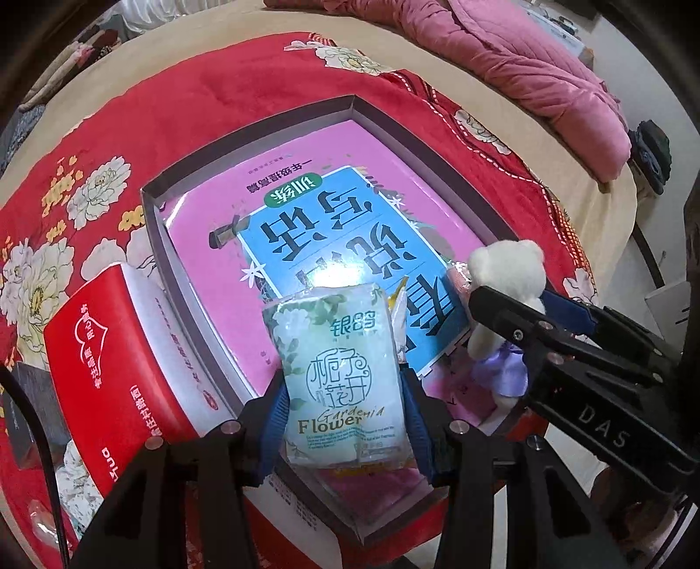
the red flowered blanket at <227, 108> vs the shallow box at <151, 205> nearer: shallow box
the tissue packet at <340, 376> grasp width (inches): 1.7
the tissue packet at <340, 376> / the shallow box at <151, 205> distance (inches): 7.8
